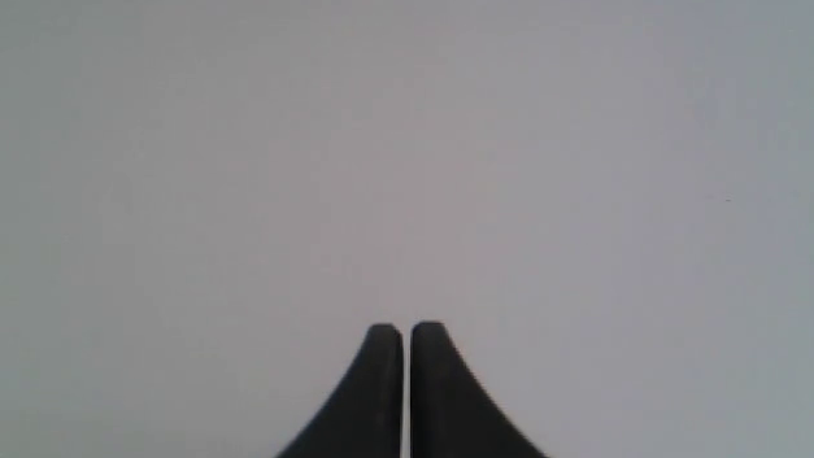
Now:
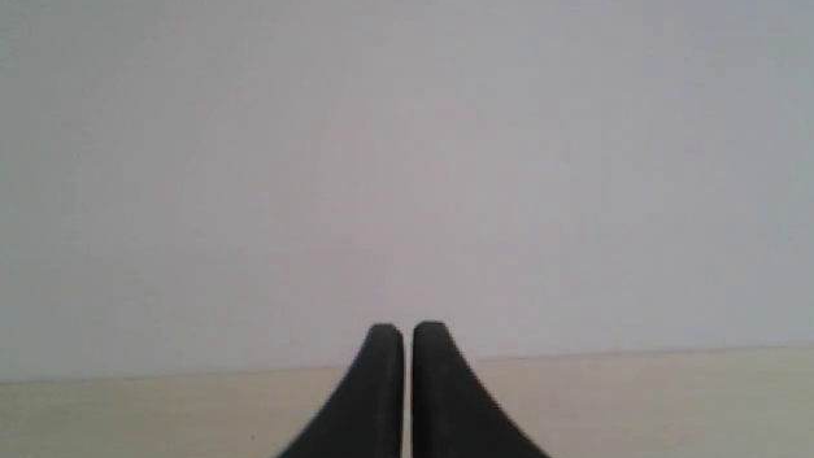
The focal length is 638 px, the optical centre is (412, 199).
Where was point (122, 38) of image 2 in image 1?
[261, 251]
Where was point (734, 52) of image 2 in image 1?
[798, 360]
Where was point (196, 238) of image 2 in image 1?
[276, 432]
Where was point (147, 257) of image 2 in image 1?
[228, 441]
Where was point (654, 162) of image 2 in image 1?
[717, 450]
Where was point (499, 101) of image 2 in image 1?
[573, 362]
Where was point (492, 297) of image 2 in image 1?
out of view
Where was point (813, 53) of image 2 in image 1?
out of view
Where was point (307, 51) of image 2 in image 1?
[410, 287]
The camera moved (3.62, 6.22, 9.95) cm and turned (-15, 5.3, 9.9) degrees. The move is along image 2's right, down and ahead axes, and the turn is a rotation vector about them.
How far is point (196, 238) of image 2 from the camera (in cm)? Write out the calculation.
Match in image 1: (276, 432)
Lens distortion: small
Corrected for the turn = (276, 432) rotated by (15, -5.3, -9.9) degrees = (250, 283)
Parallax in x = 250 - 196 = 54 px
Pixels from centre = 250 - 412 = -162 px
Depth = (focal length * move right - pixels from centre * move ahead) / parallax = (638 * 3.62 - (-162) * 9.95) / 54 = (2309.56 - (-1611.9)) / 54 = 3921.46 / 54 = 72.6 cm
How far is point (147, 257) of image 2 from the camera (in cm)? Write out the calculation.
Match in image 1: (228, 441)
Lens distortion: small
Corrected for the turn = (228, 441) rotated by (15, -5.3, -9.9) degrees = (206, 299)
Parallax in x = 206 - 147 = 59 px
Pixels from centre = 206 - 412 = -206 px
Depth = (focal length * move right - pixels from centre * move ahead) / parallax = (638 * 3.62 - (-206) * 9.95) / 59 = (2309.56 - (-2049.7)) / 59 = 4359.26 / 59 = 73.9 cm
